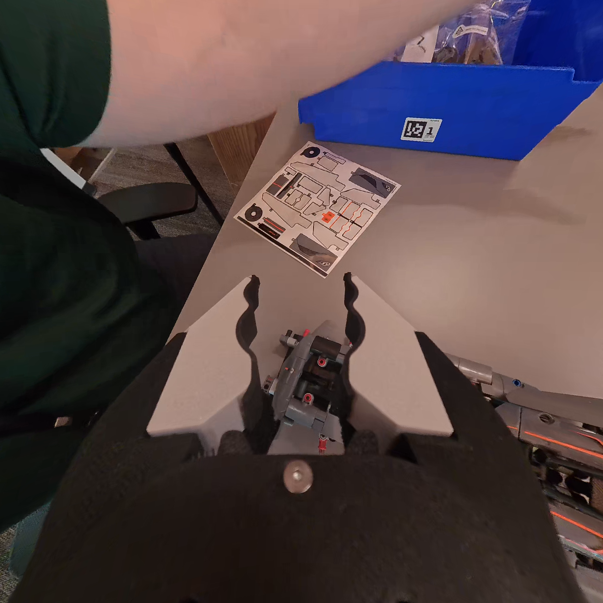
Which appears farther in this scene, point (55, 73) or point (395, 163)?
point (395, 163)

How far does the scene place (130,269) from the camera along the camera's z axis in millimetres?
335

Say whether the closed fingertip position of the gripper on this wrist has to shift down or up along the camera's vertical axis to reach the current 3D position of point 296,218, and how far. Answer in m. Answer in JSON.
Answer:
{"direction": "up", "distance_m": 0.091}

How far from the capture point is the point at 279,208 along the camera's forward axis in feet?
1.08

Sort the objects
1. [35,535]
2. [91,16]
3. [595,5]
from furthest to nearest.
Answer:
1. [35,535]
2. [595,5]
3. [91,16]

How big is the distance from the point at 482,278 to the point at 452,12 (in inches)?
8.78

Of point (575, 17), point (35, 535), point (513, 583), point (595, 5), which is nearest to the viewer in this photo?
point (513, 583)

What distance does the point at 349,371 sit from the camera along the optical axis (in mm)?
77

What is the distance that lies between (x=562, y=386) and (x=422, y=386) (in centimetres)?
26.5

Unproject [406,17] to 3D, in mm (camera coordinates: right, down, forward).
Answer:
(74, -199, 177)

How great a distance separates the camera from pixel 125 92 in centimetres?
18.3

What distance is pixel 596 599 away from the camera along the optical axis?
0.421 feet

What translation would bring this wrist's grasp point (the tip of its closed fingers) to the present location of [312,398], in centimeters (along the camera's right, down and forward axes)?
(0.9, 9.7, 6.3)

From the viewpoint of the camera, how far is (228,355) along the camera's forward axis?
8.1 cm

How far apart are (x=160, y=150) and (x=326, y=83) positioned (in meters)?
1.83

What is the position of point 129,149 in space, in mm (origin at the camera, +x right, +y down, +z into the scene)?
(-1108, -983, 1630)

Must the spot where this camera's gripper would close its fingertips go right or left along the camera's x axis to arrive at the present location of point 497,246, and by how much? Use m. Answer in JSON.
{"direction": "right", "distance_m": 0.219}

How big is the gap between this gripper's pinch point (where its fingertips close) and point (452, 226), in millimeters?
239

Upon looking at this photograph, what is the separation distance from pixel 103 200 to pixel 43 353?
0.48m

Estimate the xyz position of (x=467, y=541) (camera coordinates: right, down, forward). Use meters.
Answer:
(0.027, 0.040, 0.042)

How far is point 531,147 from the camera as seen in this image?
0.29 metres

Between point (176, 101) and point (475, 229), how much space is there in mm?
321

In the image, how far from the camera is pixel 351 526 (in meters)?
0.04

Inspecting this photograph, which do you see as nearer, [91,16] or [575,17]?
[91,16]

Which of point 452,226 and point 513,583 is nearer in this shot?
point 513,583

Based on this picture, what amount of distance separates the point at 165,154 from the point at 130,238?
1601 mm

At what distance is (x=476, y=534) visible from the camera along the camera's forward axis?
1.67 inches
